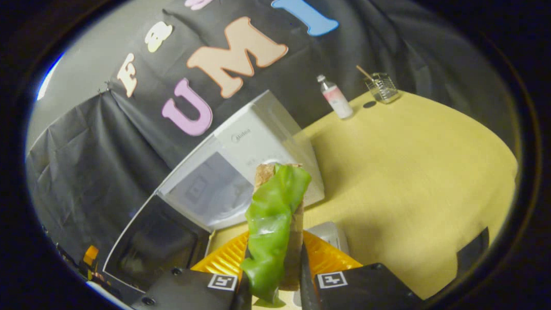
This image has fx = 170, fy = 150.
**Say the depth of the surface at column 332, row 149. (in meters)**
0.446 m.

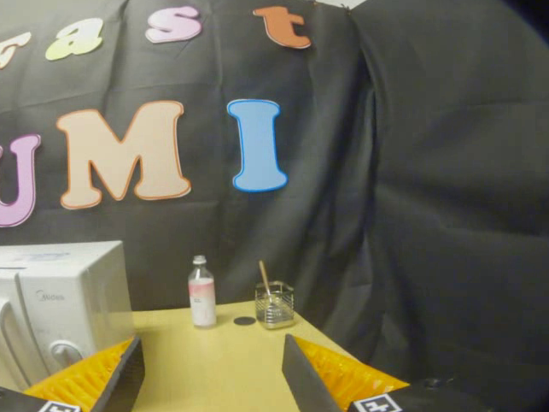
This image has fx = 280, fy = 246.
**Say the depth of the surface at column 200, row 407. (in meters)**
0.281 m.

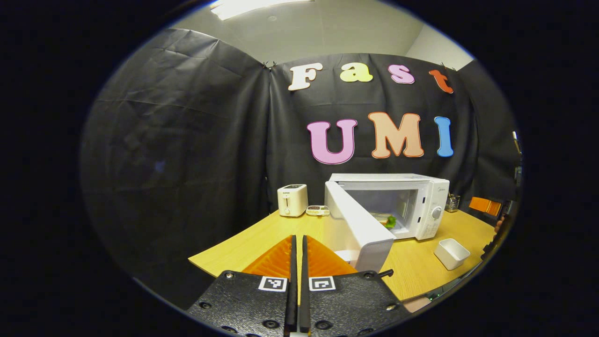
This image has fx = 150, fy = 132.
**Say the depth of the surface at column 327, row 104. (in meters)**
0.857 m.

